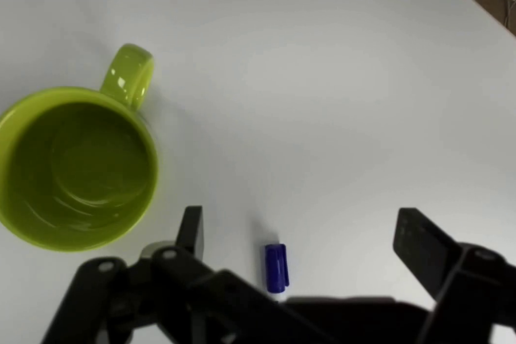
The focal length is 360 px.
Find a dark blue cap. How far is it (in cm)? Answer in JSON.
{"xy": [276, 268], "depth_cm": 29.2}
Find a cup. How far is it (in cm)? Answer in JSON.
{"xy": [70, 161], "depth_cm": 26.2}
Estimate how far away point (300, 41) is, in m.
0.289
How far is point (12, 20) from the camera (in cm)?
25.4
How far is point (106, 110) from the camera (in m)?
0.251
